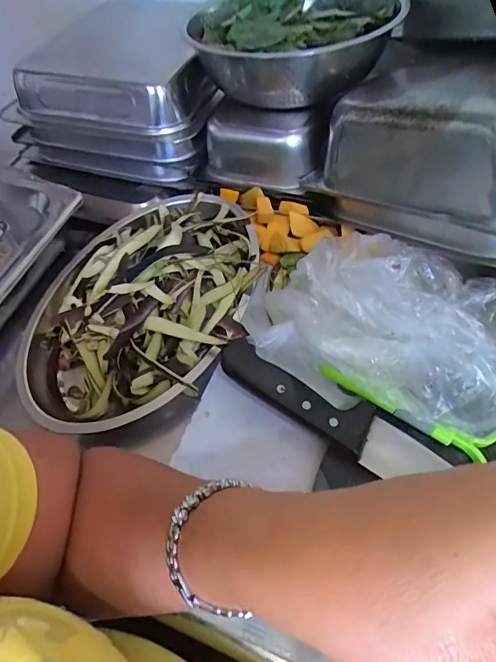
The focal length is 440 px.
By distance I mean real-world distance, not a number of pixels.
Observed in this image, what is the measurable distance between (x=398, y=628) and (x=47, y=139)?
2.108 ft

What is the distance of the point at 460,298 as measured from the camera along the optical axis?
0.390 meters

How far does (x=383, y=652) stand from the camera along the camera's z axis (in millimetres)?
122

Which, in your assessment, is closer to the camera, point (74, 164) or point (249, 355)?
point (249, 355)

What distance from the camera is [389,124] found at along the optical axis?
1.328ft

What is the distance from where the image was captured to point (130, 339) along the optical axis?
1.314ft

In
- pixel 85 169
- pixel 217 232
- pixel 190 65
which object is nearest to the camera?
pixel 217 232

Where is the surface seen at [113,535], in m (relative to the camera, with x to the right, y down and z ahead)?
(-0.068, 0.103, 0.220)

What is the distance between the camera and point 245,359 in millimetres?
388

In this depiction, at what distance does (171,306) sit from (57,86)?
407 millimetres

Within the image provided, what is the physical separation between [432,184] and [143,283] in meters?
0.375

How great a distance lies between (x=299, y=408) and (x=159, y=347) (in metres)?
0.140

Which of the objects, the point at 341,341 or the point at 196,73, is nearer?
the point at 341,341

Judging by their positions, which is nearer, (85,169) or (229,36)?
(229,36)

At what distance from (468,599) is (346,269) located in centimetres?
26.7

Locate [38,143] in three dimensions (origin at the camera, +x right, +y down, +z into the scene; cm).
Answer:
(-28.4, -25.4, 58.4)

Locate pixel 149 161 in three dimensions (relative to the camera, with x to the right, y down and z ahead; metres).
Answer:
(-0.126, -0.218, 0.558)

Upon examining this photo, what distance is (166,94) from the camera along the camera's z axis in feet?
1.660

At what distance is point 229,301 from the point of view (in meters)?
0.427

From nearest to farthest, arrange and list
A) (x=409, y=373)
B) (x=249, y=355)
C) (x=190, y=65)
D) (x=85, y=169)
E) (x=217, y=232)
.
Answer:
1. (x=409, y=373)
2. (x=249, y=355)
3. (x=217, y=232)
4. (x=190, y=65)
5. (x=85, y=169)

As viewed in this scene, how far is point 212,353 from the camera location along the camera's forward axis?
16.13 inches

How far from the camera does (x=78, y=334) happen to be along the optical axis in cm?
40.7

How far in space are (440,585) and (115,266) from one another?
375mm
